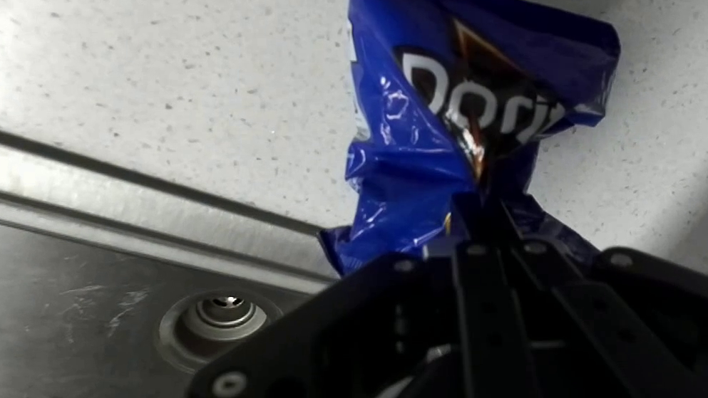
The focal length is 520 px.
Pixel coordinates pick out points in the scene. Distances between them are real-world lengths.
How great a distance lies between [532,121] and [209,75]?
0.480 feet

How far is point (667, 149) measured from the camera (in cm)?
29.4

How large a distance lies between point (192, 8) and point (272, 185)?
9.2 cm

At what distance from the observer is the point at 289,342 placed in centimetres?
9.7

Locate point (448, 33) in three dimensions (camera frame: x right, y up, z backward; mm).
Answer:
(26, 46, -141)

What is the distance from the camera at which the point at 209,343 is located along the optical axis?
529 millimetres

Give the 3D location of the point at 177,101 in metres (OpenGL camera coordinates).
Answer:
(-0.078, 0.044, -0.235)

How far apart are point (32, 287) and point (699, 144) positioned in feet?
1.599

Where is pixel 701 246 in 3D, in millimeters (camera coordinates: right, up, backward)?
(236, -33, -344)

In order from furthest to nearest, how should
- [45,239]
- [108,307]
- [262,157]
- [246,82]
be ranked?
[108,307], [45,239], [262,157], [246,82]

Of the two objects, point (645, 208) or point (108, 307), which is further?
point (108, 307)

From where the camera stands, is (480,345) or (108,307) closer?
(480,345)

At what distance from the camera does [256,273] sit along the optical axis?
0.296 m

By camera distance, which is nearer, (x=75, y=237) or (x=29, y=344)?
(x=75, y=237)

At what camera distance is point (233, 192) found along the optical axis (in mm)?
265

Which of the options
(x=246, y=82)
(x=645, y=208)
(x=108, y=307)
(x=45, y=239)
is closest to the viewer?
(x=246, y=82)

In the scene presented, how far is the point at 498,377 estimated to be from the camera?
7.8cm

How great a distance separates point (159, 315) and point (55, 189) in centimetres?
25.0

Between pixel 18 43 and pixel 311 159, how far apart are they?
13.0 cm

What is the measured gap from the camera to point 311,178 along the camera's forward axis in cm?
26.7

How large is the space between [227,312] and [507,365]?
1.568 ft

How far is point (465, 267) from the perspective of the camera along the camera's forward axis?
112 mm

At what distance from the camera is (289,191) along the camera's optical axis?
270mm
